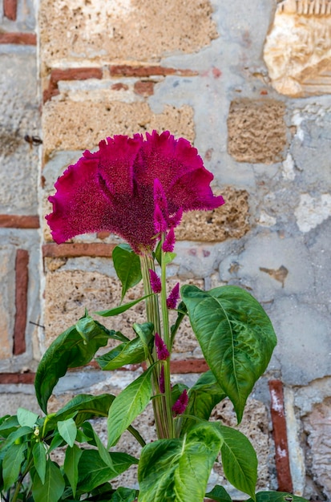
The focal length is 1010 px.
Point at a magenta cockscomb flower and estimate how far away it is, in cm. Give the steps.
Location: (130, 188)
Opposite edges: (46, 216), (203, 168)
Size in the image = sqrt((203 - 46)**2 + (216 - 168)**2) = 164 px
Physical size ~ 20.8 cm
Depth = focal length * physical size / size in the image = 1010 * 20.8 / 164 = 128.1 cm
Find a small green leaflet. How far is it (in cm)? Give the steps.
Location: (127, 267)
Opposite edges: (121, 301), (123, 244)
Size in the image = sqrt((123 - 121)**2 + (301 - 244)**2) = 57 px
Physical size ~ 7.6 cm
Depth = focal length * physical size / size in the image = 1010 * 7.6 / 57 = 134.7 cm
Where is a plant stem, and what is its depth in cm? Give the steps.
Location: (156, 322)
Opposite edges: (147, 255), (159, 438)
Size in the image = sqrt((159 - 147)**2 + (438 - 255)**2) = 183 px
Physical size ~ 23.2 cm
Depth = focal length * physical size / size in the image = 1010 * 23.2 / 183 = 128.0 cm
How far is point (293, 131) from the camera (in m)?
1.747
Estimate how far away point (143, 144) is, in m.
1.280
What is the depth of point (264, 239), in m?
1.701
